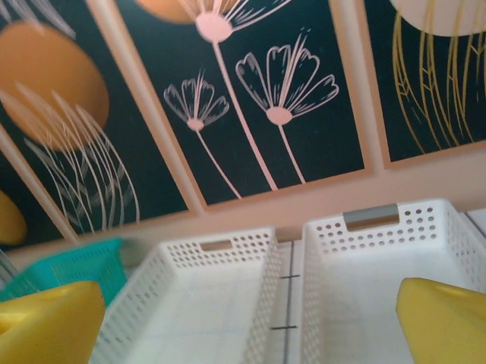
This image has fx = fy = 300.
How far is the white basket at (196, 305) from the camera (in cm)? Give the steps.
Actual size ≈ 26.0 cm
Edge pixels: (118, 296), (276, 296)
Size in pixels = 276 - 118 = 158 px
Depth = focal length * actual size / size in pixels = 300 * 26.0 / 158 = 49.4 cm
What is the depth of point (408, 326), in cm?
8.8
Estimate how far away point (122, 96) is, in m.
0.536
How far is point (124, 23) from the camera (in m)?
0.478
